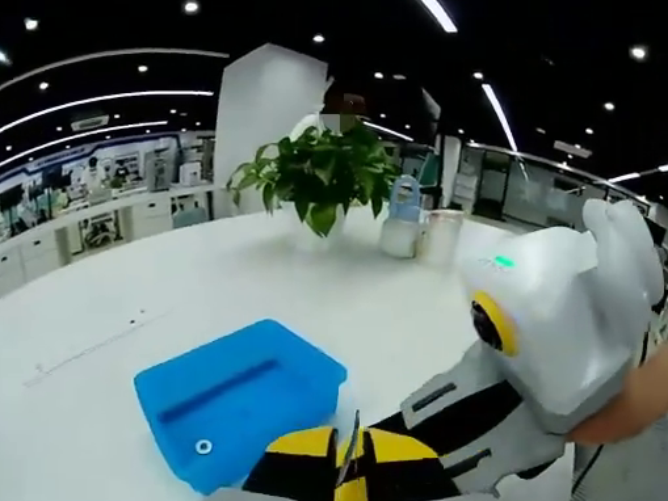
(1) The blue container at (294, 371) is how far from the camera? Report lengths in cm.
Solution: Looks like 28.1 centimetres.
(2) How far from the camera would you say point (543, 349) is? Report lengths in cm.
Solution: The camera is 6.0 centimetres from point (543, 349).
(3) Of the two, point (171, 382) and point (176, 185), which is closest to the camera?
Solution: Pretty sure it's point (171, 382).
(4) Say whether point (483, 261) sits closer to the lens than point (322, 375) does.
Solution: yes
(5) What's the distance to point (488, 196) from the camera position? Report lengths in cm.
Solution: 495.3 centimetres.
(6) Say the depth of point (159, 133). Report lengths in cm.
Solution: 419.4 centimetres or so.
